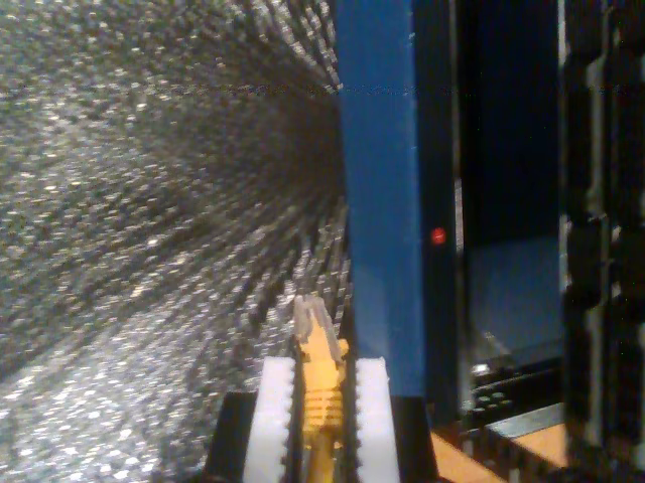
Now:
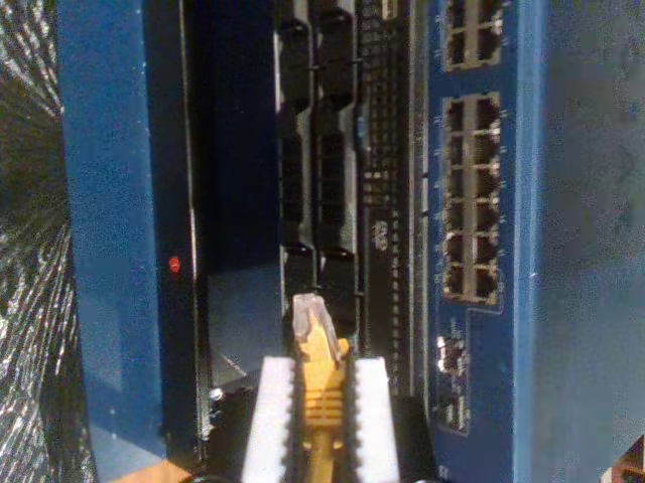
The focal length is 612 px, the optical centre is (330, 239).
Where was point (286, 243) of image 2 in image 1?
[570, 212]
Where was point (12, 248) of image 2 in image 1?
[298, 218]
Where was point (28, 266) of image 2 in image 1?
[311, 235]
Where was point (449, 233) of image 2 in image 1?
out of view
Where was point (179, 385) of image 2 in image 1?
[444, 358]
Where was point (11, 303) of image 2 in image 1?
[296, 269]
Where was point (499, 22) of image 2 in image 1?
out of view
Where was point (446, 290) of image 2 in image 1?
out of view
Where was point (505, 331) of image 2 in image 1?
out of view
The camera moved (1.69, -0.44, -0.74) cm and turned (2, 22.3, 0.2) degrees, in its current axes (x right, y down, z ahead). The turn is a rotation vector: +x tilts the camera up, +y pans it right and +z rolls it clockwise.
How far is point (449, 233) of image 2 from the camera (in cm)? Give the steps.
Same point in image 1: out of view, so can't triangulate
Depth ≈ 27.4 cm
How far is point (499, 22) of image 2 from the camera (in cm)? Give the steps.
Same point in image 1: out of view, so can't triangulate
Depth ≈ 24.8 cm
